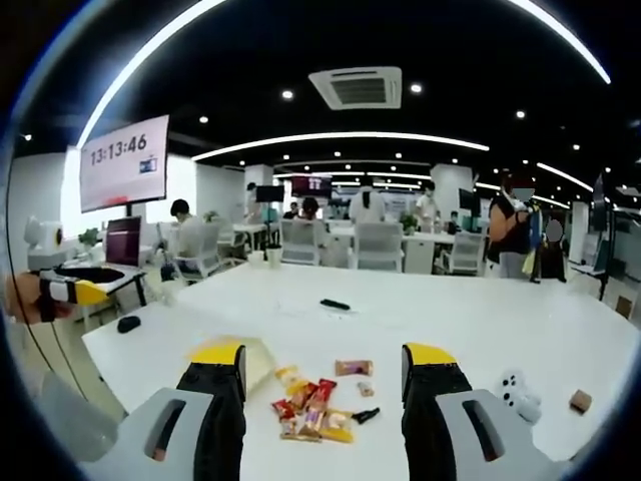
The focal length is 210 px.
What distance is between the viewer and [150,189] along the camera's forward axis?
0.61 meters

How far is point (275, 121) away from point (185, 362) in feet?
13.37

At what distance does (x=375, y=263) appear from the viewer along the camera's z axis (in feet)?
6.67

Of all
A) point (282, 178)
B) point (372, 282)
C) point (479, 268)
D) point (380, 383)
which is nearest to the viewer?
point (380, 383)

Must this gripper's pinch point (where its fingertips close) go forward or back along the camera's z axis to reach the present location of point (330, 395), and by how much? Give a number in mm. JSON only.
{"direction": "forward", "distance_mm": 217}

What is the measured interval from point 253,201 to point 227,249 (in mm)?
1253

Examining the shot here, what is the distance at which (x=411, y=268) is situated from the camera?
2.74 meters

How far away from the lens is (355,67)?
148.3cm

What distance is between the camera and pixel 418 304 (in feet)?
2.48

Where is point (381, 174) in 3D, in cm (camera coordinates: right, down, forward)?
(154.1, -198.5, 532.1)

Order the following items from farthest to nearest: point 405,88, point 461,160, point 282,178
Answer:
point 282,178 → point 461,160 → point 405,88

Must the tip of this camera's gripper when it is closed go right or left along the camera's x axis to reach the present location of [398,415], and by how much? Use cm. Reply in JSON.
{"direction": "right", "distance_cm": 12.4}

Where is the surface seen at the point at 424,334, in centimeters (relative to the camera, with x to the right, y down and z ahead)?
(30.0, 25.5, 54.7)

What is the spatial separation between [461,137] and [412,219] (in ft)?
7.07

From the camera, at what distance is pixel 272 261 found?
1.16m

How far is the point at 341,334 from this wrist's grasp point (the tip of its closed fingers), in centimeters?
48.6

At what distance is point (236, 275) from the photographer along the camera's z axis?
106.6 centimetres

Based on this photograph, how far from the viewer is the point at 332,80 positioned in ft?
5.67

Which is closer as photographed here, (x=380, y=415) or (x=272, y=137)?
(x=380, y=415)

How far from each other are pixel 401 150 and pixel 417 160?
51.8 cm

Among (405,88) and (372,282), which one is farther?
(405,88)

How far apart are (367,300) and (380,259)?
4.182 feet

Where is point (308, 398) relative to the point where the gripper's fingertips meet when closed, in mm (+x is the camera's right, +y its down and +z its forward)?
(-39, 225, 198)

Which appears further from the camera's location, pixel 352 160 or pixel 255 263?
pixel 352 160

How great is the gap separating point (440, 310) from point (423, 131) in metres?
4.03

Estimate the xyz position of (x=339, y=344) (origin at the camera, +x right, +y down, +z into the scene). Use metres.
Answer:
(0.041, 0.254, 0.526)

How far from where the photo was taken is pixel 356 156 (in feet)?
17.19
